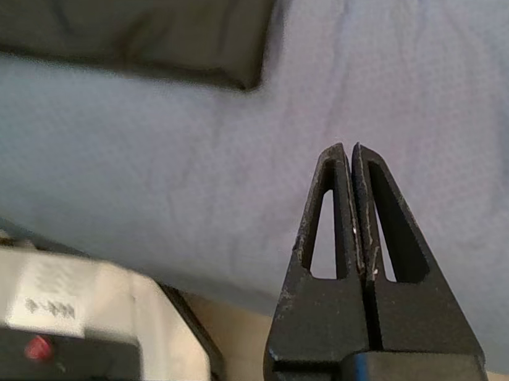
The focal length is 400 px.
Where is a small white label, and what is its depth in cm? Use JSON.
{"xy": [49, 306], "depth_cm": 54.1}
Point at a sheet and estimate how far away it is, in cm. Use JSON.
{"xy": [496, 58], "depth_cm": 30.1}
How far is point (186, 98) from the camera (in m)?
0.284
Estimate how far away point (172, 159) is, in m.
0.279
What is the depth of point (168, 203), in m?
0.285
